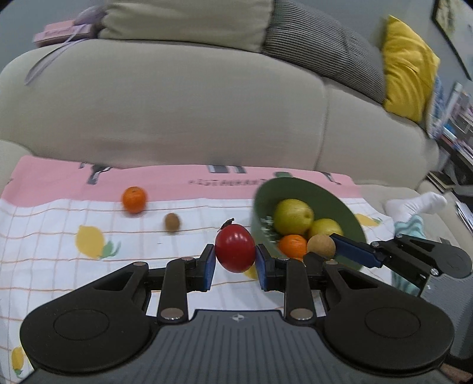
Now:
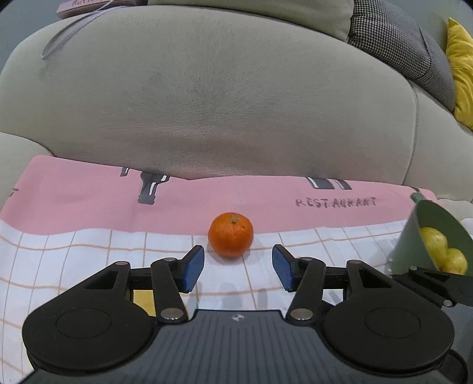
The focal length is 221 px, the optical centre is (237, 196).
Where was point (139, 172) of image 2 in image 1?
[92, 165]
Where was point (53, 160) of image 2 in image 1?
[34, 159]
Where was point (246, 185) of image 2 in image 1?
[158, 171]
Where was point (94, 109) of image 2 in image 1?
[61, 123]
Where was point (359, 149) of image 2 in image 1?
[258, 141]
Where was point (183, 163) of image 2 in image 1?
[119, 158]
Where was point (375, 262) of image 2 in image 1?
[243, 224]
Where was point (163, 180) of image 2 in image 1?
[105, 170]
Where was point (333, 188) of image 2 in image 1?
[227, 172]
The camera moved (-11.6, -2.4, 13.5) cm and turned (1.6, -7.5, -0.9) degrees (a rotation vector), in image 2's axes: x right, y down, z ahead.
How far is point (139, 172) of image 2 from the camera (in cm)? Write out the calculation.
Match in image 1: (92, 165)
Lens distortion: too large to triangulate
Estimated depth ≈ 30.1 cm
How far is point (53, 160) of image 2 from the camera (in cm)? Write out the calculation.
Match in image 1: (34, 159)
Lens distortion: too large to triangulate
Estimated depth ≈ 25.3 cm
